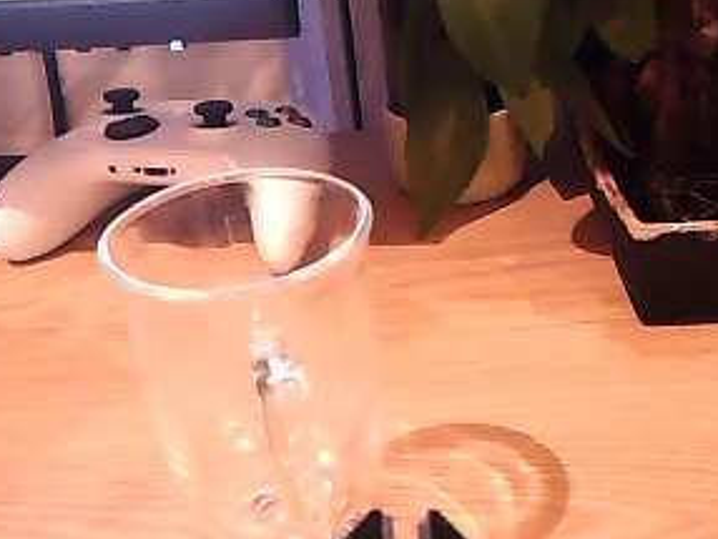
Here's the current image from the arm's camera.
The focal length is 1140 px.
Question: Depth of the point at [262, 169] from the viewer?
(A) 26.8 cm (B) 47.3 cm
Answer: B

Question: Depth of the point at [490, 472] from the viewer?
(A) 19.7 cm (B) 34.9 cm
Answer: B

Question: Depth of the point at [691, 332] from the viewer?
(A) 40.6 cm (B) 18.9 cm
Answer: A

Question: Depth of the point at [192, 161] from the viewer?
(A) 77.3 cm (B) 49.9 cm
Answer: B

